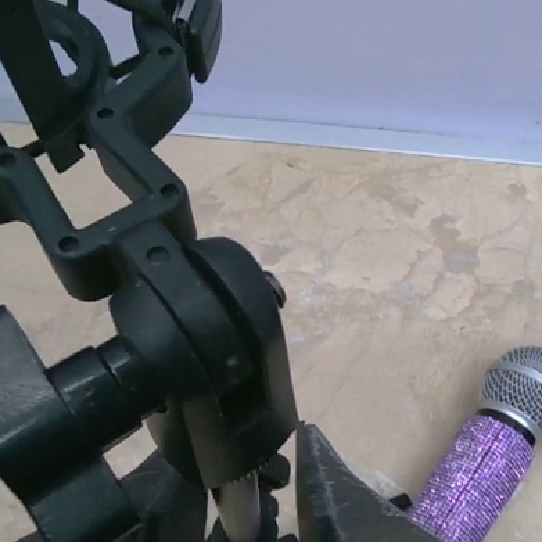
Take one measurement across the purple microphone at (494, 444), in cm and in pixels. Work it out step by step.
Actual span ≈ 3.8 cm
Endpoints: (464, 424), (527, 466)
Span in pixels = √((527 − 464)² + (466 − 424)²) = 76 px
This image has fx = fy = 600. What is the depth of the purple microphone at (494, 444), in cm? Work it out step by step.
Distance = focal length × actual span / span in pixels = 600 × 3.8 / 76 = 30.0 cm
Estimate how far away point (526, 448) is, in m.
0.312
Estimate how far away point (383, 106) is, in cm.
44.2
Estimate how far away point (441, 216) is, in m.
0.419
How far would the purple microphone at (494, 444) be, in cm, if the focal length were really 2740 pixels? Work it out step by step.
Distance = focal length × actual span / span in pixels = 2740 × 3.8 / 76 = 137.0 cm
